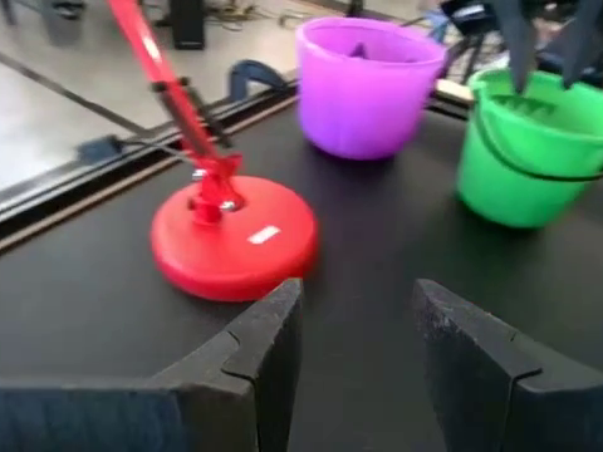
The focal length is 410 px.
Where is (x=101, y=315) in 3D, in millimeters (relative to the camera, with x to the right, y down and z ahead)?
(-153, 69, 320)

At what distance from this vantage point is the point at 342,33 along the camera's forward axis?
0.55 meters

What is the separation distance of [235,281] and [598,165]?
0.35 meters

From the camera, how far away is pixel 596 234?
1.480 feet

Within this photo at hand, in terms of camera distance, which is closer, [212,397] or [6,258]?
[212,397]

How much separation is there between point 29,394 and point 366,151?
0.48 m

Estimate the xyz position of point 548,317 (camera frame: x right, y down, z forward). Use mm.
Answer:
(223, 82, 352)

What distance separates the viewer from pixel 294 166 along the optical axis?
19.89 inches

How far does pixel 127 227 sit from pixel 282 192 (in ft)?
0.50

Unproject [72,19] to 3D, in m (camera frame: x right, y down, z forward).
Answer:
(-1.879, -1.701, 3.443)

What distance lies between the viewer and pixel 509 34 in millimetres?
307

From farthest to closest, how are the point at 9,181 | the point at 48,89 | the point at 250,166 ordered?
the point at 48,89, the point at 9,181, the point at 250,166

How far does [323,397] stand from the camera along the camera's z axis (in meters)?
0.28

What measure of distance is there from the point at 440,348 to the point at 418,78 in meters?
0.42

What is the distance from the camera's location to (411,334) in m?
0.33

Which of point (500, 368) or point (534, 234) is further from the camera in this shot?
point (534, 234)

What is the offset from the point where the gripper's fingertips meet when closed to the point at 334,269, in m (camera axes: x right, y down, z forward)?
(0.015, 0.020, 0.269)

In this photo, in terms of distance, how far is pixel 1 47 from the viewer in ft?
9.54

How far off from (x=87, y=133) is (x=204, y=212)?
2126 mm

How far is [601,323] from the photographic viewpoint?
0.35 meters

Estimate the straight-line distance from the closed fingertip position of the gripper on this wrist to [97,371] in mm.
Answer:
250

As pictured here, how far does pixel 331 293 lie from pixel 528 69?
0.24 meters

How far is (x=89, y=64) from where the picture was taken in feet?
9.31

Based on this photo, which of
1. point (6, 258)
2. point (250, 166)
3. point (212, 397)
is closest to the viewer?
point (212, 397)

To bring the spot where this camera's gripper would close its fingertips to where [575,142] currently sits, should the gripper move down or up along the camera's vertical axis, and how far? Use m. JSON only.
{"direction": "up", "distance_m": 0.093}

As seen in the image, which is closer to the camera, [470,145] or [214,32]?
[470,145]

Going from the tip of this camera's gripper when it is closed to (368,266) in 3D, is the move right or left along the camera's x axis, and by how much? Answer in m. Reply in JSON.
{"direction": "right", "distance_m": 0.048}
